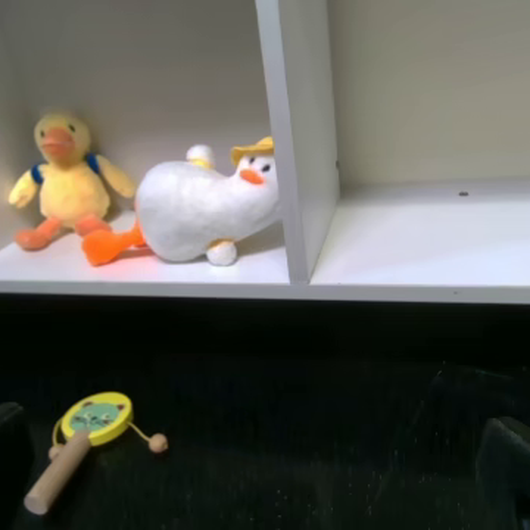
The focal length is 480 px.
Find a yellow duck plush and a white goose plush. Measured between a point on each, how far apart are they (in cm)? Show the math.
Yellow duck plush: pixel (64, 180), depth ≈ 45.6 cm
White goose plush: pixel (198, 206), depth ≈ 34.8 cm
Gap in the image plane ≈ 14.7 cm
Depth gap = 45.6 - 34.8 = 10.8 cm
Total distance = sqrt(gap in the image plane^2 + depth gap^2) = sqrt(14.7^2 + 10.8^2) = 18.2 cm
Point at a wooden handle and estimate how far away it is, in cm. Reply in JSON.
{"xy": [61, 468], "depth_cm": 30.4}
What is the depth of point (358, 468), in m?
0.296
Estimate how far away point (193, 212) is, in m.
0.349
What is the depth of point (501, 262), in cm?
31.7
